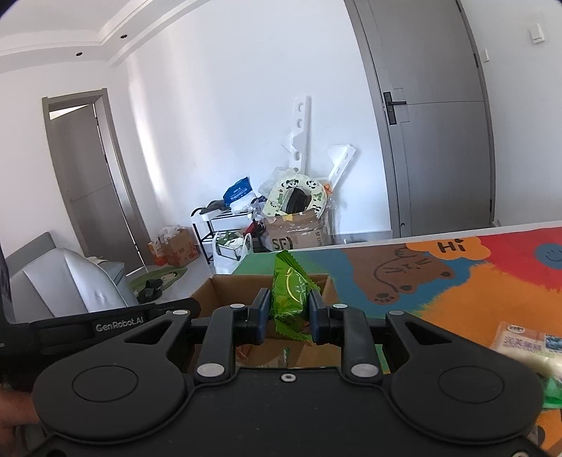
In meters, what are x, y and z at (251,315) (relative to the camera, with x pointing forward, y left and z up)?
(0.101, 0.015, -0.033)

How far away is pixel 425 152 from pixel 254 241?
1.454 metres

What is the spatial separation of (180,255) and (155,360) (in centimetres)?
255.4

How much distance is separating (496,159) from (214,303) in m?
1.990

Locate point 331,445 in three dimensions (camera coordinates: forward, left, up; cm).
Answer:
(3.5, -0.8, -3.8)

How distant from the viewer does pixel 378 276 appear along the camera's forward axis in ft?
1.345

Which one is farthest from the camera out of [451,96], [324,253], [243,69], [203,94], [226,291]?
[203,94]

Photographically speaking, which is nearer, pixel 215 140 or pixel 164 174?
pixel 215 140

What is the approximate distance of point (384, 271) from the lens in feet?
1.366

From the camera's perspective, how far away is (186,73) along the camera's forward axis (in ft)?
6.047

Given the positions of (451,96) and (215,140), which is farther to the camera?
(215,140)

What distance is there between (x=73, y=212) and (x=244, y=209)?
5.258 ft

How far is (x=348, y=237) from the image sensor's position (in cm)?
204.0

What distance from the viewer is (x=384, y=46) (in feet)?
4.503

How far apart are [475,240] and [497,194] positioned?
158.8 cm

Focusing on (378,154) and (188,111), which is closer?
(378,154)

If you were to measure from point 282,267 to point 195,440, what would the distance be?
11.8 cm

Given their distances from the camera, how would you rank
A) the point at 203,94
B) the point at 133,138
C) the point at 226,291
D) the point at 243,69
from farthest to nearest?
the point at 133,138 > the point at 203,94 > the point at 243,69 > the point at 226,291

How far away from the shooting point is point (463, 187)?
1.608 m

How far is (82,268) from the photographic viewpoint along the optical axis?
63.1cm

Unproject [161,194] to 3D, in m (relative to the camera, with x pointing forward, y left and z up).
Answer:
(2.469, 1.306, 0.384)

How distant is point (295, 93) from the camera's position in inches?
66.92

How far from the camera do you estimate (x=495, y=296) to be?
0.274 metres
